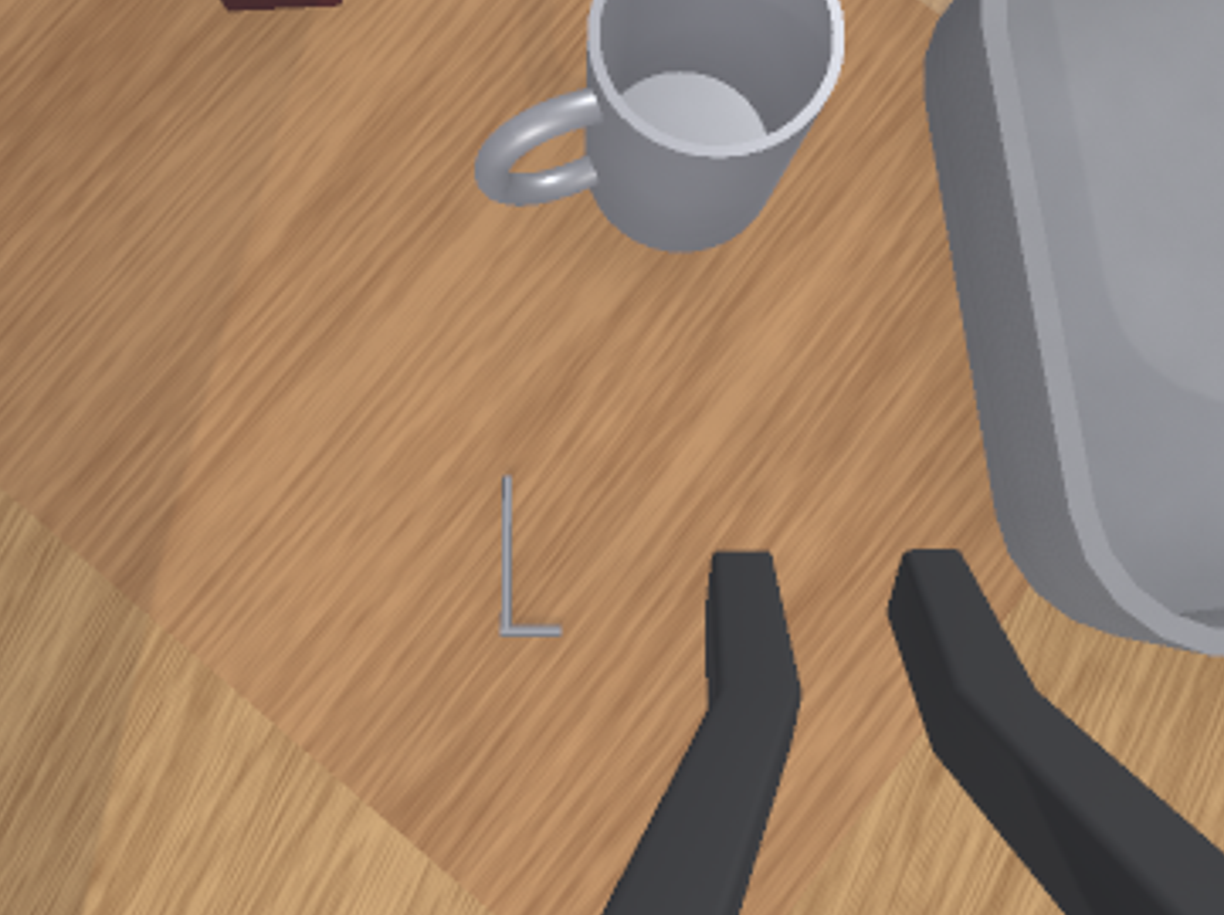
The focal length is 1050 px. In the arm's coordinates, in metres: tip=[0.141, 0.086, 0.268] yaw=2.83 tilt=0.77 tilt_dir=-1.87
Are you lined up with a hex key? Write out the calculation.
Hex key: pixel (506, 574)
Spot straight below the gripper: (676, 547)
Offset right in the picture ~ -0.054 m
Offset up in the picture ~ -0.008 m
Picture right, in the arm's axes = (cos(yaw), sin(yaw)) = (cos(2.83), sin(2.83)) = (-0.952, 0.307)
Picture up, in the arm's axes = (-sin(yaw), cos(yaw)) = (-0.307, -0.952)
Move = offset right * picture right + offset up * picture up = -0.054 * (-0.952, 0.307) + (-0.008) * (-0.307, -0.952) = (0.054, -0.009) m
Target = tip + move = (0.141, 0.086) + (0.054, -0.009) = (0.195, 0.077) m
Length of the move = sqrt(0.054**2 + (-0.009)**2) = 0.055 m
Lined up (within 0.02 m)? 0.055 >= 0.02, so no
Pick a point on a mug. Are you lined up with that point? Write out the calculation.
Mug: pixel (696, 72)
Spot straight below the gripper: (676, 547)
Offset right in the picture ~ 0.010 m
Offset up in the picture ~ 0.161 m
Picture right, in the arm's axes = (cos(yaw), sin(yaw)) = (cos(2.83), sin(2.83)) = (-0.952, 0.307)
Picture up, in the arm's axes = (-sin(yaw), cos(yaw)) = (-0.307, -0.952)
Move = offset right * picture right + offset up * picture up = 0.010 * (-0.952, 0.307) + 0.161 * (-0.307, -0.952) = (-0.059, -0.150) m
Target = tip + move = (0.141, 0.086) + (-0.059, -0.150) = (0.082, -0.064) m
Length of the move = sqrt((-0.059)**2 + (-0.150)**2) = 0.161 m
Lined up (within 0.02 m)? 0.161 >= 0.02, so no
